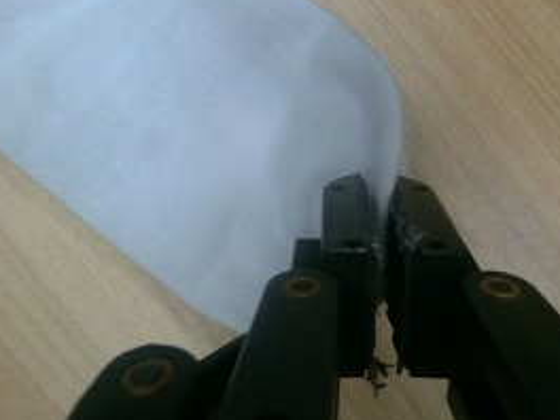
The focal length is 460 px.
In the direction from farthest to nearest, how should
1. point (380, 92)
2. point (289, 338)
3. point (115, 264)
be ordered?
point (115, 264)
point (380, 92)
point (289, 338)

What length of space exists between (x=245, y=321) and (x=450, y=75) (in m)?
0.096

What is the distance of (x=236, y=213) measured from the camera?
118 millimetres

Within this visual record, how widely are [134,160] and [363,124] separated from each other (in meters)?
0.058

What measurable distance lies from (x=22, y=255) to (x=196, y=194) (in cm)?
5.3

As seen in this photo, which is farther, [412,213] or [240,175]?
[240,175]

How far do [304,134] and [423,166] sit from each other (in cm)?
4.1

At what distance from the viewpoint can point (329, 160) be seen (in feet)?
0.393

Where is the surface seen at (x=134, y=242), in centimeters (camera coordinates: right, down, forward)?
(-4.0, 0.9, 13.3)

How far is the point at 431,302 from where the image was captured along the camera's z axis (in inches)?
2.98

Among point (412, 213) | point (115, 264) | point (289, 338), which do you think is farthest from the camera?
point (115, 264)

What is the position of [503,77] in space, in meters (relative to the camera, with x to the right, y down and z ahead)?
(0.071, -0.042, 0.139)

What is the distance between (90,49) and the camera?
135mm

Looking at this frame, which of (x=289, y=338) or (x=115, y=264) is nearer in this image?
(x=289, y=338)

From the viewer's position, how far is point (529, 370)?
53mm

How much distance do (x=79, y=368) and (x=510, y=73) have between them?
6.02 inches

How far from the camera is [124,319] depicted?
5.16 inches

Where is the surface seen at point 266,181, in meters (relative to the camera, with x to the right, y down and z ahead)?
(-0.003, -0.007, 0.120)

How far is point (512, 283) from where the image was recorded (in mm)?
69

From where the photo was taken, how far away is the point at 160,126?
119 mm

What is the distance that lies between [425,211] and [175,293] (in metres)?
0.076

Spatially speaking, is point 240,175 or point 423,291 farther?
point 240,175

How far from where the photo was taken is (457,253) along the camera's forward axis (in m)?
0.074
